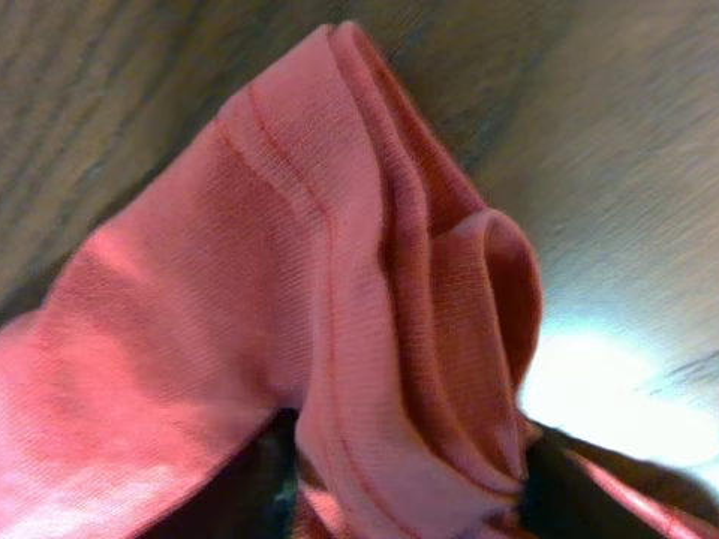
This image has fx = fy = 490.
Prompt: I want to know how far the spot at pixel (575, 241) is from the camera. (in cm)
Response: 8.1

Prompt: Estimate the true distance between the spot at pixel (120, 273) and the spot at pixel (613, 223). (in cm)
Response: 8.4

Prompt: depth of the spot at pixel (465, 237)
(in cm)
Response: 7.4

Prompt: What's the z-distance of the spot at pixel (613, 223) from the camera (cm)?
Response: 7.9

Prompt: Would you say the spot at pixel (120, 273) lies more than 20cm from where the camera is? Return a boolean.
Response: false

